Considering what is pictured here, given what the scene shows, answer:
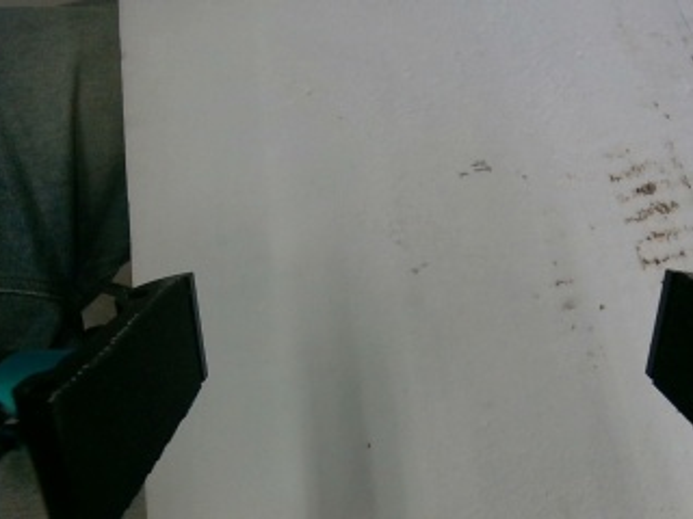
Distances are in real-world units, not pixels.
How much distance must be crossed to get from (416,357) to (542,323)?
0.188ft

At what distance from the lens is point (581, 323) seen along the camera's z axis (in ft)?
0.656

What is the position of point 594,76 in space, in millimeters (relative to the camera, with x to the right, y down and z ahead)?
(129, -95, 236)

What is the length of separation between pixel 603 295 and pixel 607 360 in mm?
29

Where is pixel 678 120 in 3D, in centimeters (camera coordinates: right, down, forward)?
(16.9, -7.1, 22.8)

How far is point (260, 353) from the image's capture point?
0.655 ft

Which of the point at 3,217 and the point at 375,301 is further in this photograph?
the point at 3,217

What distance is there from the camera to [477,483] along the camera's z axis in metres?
0.182

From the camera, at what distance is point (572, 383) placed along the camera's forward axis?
7.58 inches

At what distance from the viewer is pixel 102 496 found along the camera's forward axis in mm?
70

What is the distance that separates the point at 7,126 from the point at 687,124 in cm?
40.3

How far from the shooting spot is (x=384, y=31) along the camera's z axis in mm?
244

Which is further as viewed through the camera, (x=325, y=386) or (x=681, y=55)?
(x=681, y=55)

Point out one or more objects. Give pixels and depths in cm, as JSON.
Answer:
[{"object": "stained tabletop", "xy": [425, 217], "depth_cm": 21.6}]

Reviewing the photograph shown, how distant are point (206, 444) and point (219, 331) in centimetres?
4.5

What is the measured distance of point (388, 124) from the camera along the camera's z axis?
0.751 feet

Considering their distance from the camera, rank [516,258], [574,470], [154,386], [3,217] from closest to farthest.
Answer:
[154,386]
[574,470]
[516,258]
[3,217]

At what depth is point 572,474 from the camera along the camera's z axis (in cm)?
18.2
